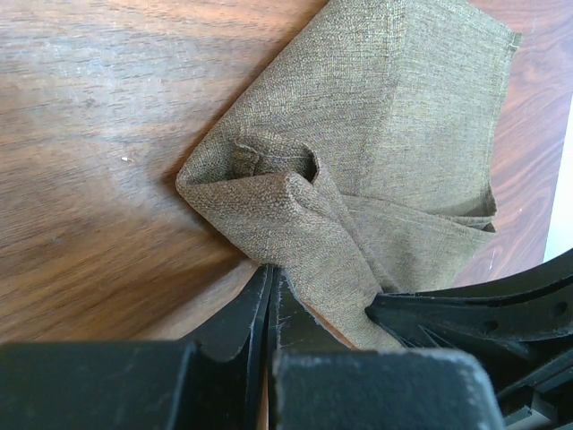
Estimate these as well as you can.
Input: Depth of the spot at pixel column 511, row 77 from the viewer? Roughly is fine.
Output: 317 millimeters
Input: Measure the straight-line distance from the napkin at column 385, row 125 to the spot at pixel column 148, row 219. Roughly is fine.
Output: 142 millimeters
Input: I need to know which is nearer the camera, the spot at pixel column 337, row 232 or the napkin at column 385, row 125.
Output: the spot at pixel column 337, row 232
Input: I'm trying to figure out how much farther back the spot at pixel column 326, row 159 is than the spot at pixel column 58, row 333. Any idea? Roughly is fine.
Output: 62 millimeters
